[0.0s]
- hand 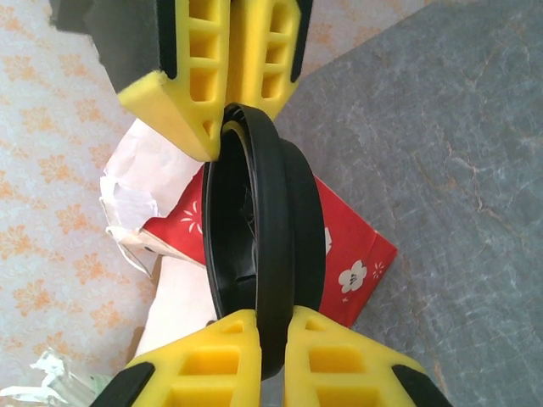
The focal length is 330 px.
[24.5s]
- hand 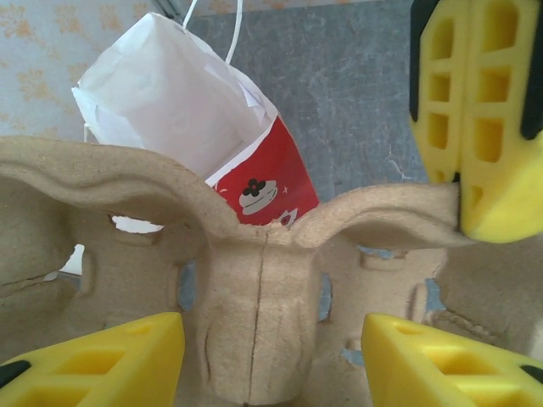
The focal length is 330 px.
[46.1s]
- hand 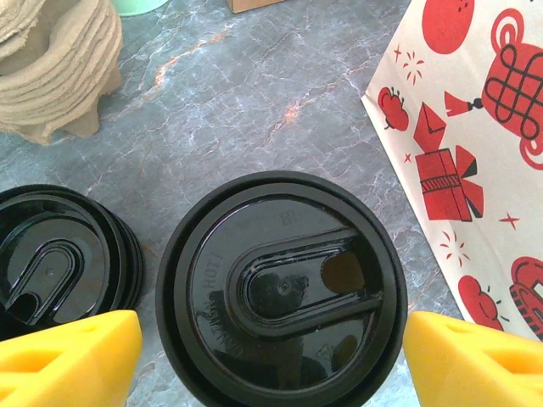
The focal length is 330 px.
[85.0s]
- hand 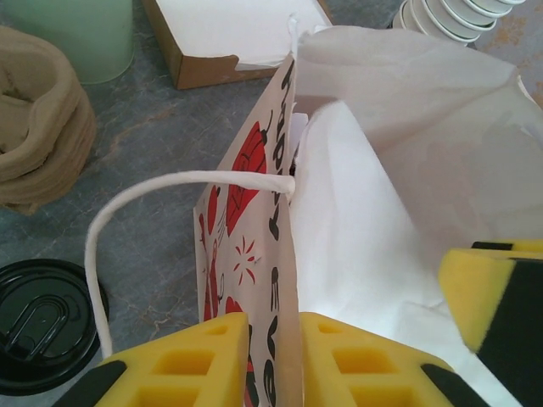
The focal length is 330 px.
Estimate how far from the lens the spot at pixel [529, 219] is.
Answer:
14.9 cm
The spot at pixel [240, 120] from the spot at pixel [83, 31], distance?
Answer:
17.7 cm
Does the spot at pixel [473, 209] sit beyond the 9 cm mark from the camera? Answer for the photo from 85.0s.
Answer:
yes
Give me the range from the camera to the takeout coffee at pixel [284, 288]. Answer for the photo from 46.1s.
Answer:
11.1 cm
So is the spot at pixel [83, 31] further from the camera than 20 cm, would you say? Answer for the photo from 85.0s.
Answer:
yes
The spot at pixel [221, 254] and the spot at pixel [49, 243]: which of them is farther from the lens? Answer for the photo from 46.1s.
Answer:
the spot at pixel [49, 243]
